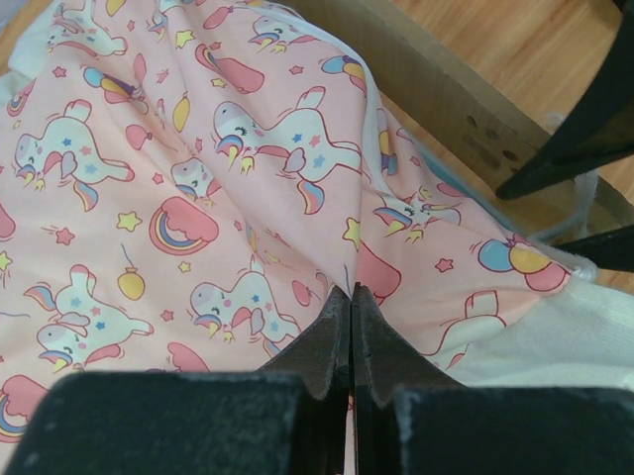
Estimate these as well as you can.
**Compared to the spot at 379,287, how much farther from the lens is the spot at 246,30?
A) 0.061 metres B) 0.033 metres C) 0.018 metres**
A

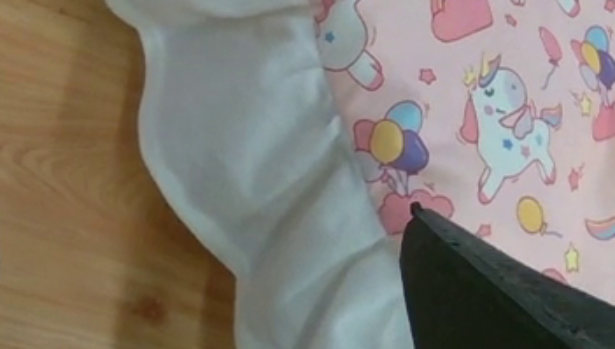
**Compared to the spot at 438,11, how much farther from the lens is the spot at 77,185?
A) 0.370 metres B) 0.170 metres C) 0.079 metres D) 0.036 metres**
C

